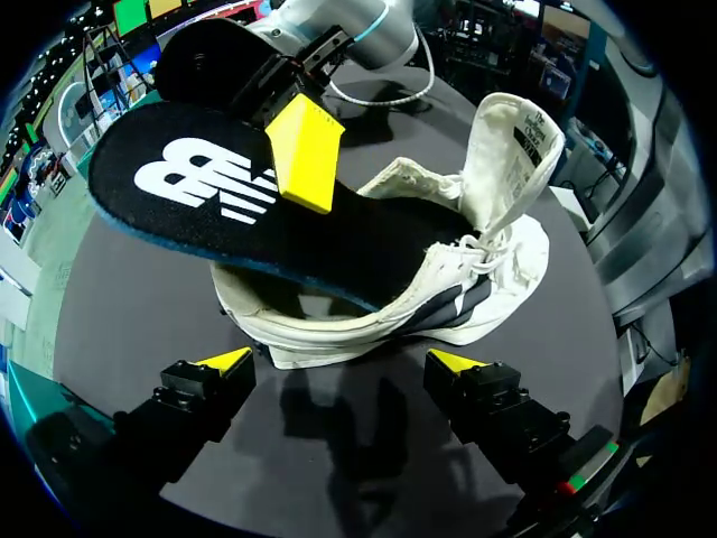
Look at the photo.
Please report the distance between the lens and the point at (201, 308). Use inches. Depth: 8 in.
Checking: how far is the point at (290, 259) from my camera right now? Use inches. That's 3 in.
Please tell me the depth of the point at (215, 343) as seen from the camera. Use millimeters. It's about 186 mm away.
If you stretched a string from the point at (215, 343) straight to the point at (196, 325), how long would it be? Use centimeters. They're about 3 cm apart.
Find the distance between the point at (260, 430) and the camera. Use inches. About 6 in from the camera.
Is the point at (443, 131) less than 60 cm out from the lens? Yes.
